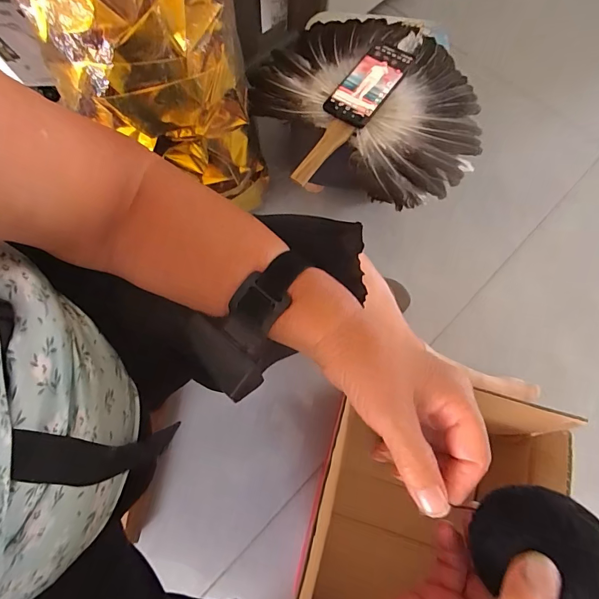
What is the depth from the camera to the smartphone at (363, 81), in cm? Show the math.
Edge pixels: (398, 48), (338, 120)
Physical size parallel to the image plane: about 14.5 cm
Apparent size = sqrt((398 - 338)^2 + (120 - 48)^2) = 94 px
Focal length: about 400 px
Depth = focal length * physical size / apparent size = 400 * 14.5 / 94 = 61.7 cm
